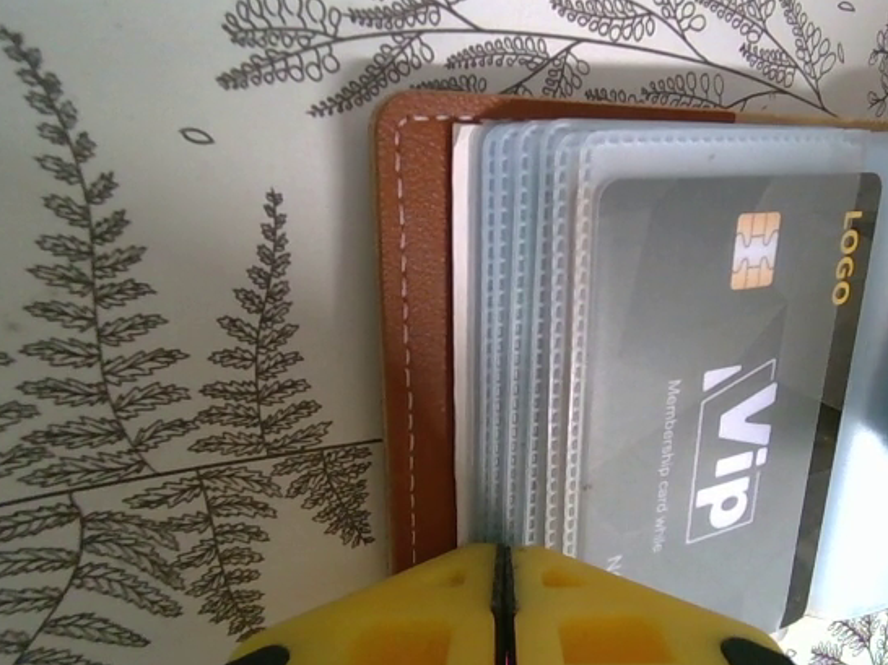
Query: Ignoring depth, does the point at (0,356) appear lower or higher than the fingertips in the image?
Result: higher
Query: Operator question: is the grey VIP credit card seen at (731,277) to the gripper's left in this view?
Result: no
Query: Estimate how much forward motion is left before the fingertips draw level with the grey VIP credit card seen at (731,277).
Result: ~1.7 cm
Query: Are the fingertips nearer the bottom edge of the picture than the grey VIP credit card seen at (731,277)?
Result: yes
